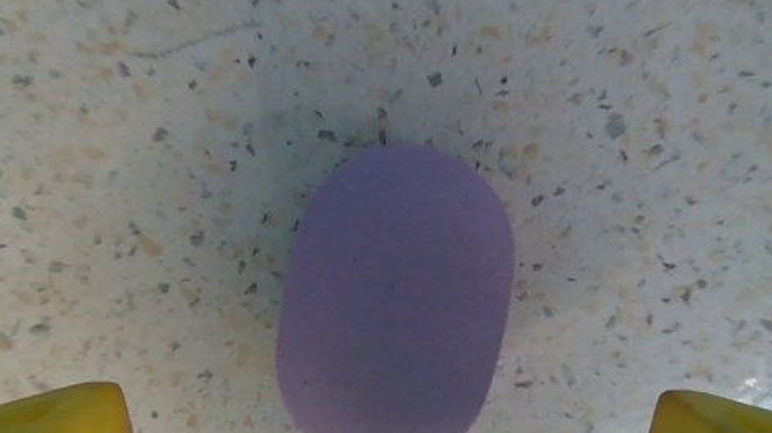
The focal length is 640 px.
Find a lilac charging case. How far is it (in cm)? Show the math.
Position in the image: (396, 306)
Endpoints: (286, 285), (505, 326)
Size in pixels = sqrt((505 - 286)**2 + (326 - 285)**2) = 223 px
Physical size ~ 4.1 cm
Depth = focal length * physical size / size in pixels = 640 * 4.1 / 223 = 11.8 cm
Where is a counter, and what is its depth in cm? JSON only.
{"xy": [673, 44], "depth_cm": 13.2}
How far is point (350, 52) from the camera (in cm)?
13.4
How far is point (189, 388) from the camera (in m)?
0.14
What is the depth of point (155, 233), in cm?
13.8
